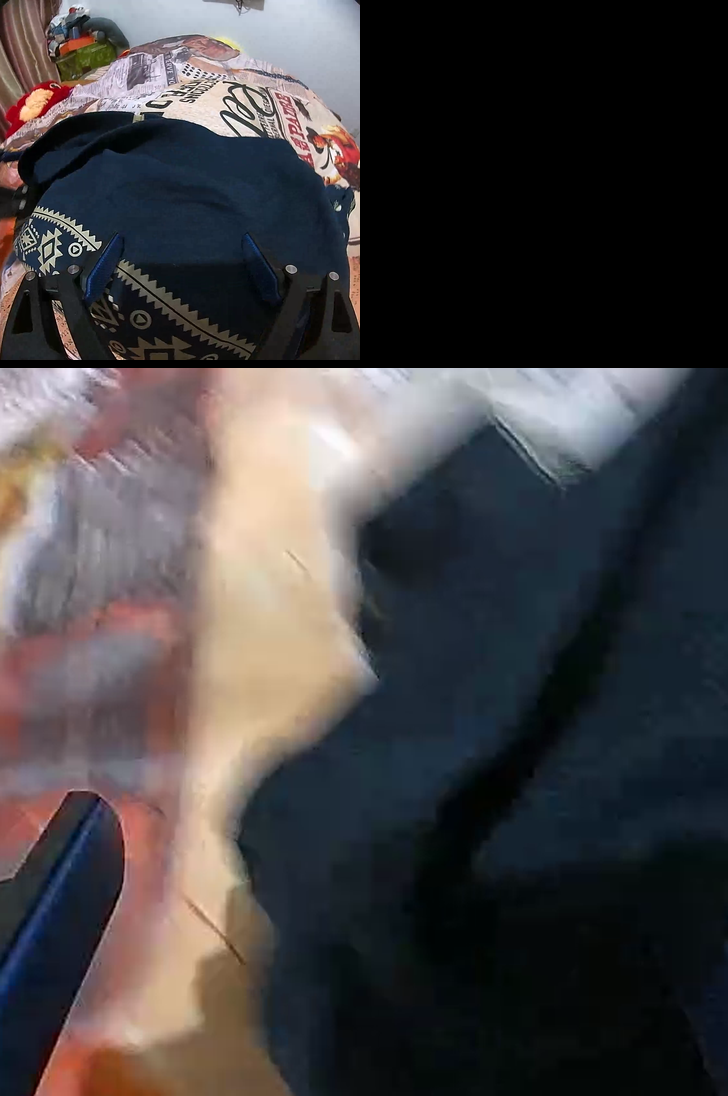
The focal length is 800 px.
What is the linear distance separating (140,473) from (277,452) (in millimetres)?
41

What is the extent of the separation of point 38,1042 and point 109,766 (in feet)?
0.395

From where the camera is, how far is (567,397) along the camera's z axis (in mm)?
177

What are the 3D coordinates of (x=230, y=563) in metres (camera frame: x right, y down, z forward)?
(-0.035, -0.043, 0.201)

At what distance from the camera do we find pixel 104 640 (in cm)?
20.0

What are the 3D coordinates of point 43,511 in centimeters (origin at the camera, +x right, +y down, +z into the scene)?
(-9.5, -6.2, 21.5)

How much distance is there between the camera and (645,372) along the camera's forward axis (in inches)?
6.73

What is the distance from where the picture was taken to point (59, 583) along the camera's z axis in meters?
0.206

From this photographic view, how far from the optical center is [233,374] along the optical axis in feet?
0.678

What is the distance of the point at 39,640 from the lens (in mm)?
202

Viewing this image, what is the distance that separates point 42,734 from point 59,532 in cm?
6.0

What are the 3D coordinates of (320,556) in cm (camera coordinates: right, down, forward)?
(-1.1, -4.3, 19.3)

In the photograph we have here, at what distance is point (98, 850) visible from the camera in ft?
0.336

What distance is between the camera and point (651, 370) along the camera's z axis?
0.559 ft

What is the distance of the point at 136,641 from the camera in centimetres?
19.9

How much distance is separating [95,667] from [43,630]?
2.0 cm
